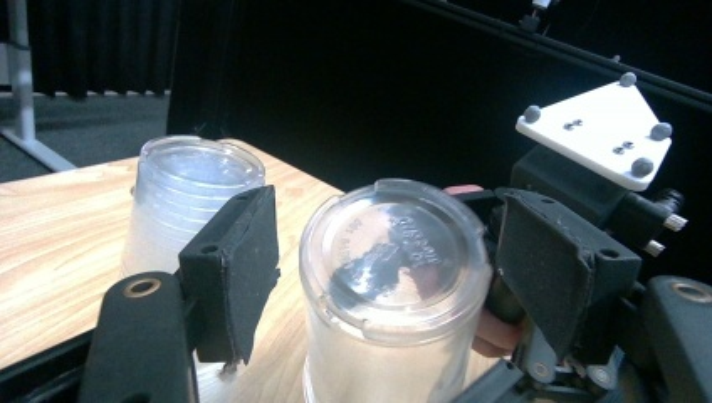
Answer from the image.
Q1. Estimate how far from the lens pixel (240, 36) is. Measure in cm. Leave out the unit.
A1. 129.0

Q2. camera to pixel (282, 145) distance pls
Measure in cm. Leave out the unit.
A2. 131.3

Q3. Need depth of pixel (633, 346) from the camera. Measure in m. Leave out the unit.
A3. 0.065

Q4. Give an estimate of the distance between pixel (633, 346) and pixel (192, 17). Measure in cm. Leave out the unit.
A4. 163.4

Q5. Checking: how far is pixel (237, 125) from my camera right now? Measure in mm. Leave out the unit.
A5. 1392

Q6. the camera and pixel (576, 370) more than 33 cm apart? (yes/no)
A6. No

